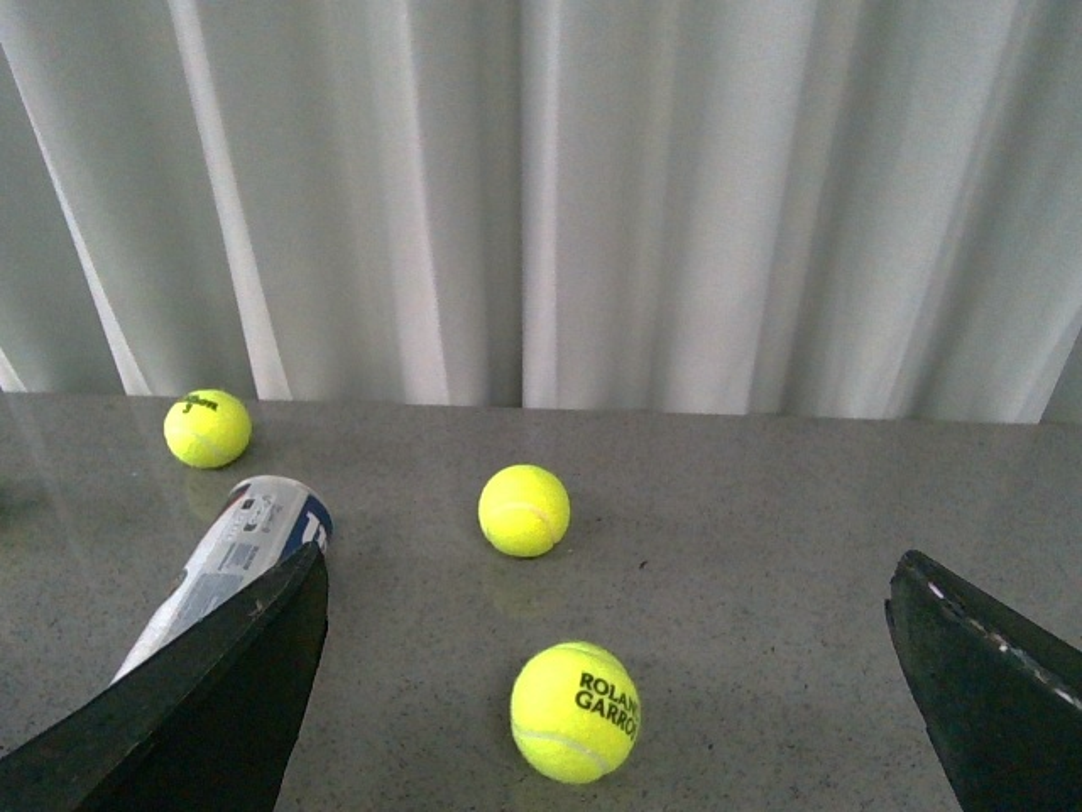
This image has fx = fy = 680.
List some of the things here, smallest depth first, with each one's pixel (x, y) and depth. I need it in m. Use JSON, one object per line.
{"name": "yellow tennis ball", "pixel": [575, 711], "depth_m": 0.322}
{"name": "white cylindrical can", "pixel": [264, 520], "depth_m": 0.433}
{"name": "yellow tennis ball", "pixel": [524, 510], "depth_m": 0.474}
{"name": "yellow tennis ball", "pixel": [207, 428], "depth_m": 0.571}

